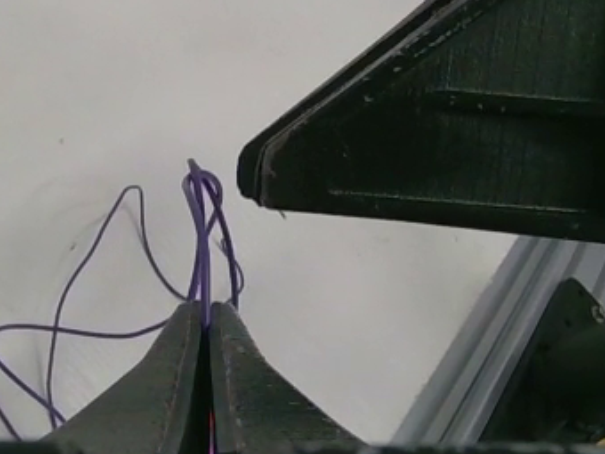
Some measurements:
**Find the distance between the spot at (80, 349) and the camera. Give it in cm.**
About 34.2 centimeters.

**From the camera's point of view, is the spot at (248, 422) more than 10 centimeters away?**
No.

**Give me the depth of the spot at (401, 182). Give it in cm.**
About 14.1 centimeters.

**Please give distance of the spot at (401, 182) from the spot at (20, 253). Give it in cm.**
About 26.5 centimeters.

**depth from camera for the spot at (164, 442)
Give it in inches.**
About 3.0 inches.

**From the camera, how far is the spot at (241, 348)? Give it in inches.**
About 4.5 inches.

